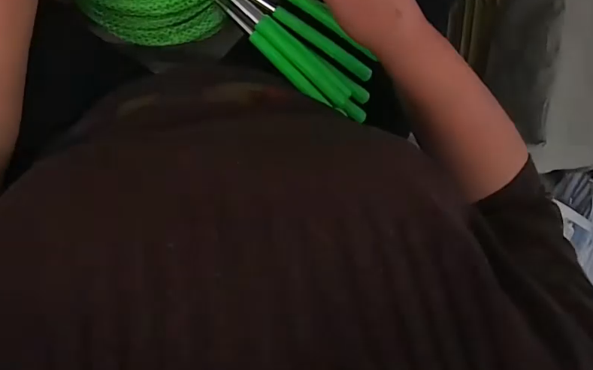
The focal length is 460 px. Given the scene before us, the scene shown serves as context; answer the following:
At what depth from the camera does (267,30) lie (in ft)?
1.271

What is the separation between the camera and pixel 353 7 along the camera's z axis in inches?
11.03

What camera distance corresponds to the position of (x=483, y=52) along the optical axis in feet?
2.317

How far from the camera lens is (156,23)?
15.32 inches
